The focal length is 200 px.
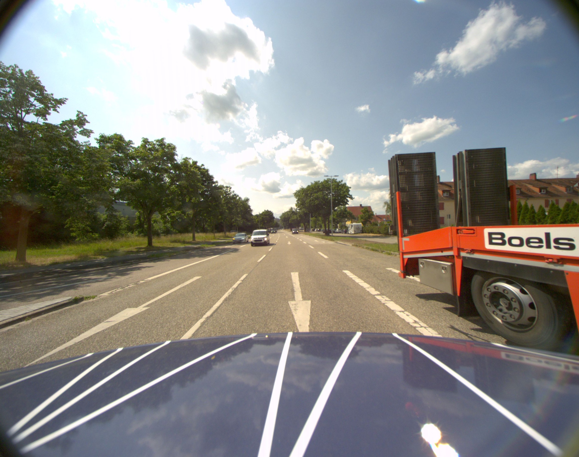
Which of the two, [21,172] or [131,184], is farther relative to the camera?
[131,184]

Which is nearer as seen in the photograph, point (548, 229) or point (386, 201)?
point (548, 229)

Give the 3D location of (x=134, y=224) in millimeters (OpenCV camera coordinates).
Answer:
(-33243, -1299, 43192)

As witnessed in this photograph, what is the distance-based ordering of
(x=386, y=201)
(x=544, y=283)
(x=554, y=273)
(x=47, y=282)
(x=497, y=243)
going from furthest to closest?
(x=386, y=201) → (x=47, y=282) → (x=497, y=243) → (x=544, y=283) → (x=554, y=273)

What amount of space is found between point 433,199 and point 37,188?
65.6ft

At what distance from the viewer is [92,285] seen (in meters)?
7.25

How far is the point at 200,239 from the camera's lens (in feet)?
116

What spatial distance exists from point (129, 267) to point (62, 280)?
274 centimetres

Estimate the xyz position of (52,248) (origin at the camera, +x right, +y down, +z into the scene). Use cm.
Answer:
(-2434, 176, 2080)

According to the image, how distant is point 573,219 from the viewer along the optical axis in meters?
15.9

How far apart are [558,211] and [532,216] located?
1712mm

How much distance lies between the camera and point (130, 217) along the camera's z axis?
44370 millimetres

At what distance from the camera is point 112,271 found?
10.3m

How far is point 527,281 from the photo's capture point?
211cm

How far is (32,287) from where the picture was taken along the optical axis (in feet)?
24.4

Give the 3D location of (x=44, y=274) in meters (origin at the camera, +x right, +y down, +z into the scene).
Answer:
(-10.95, 1.95, 9.06)

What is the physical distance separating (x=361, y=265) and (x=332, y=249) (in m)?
6.56

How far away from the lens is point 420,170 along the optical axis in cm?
451

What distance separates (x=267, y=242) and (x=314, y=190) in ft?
62.0

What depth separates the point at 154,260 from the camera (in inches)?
517

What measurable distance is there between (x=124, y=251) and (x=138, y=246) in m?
4.03

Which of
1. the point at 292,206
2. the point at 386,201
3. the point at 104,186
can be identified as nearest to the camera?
the point at 104,186

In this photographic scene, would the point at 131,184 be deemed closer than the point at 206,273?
No
